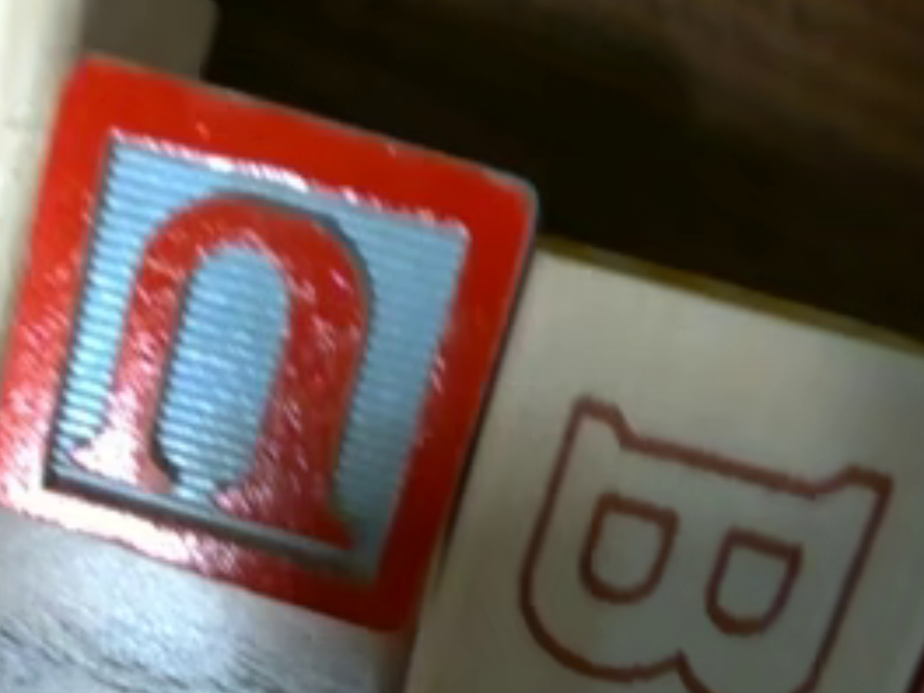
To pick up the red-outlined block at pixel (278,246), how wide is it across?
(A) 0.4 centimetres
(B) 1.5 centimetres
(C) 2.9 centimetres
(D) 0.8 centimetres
C
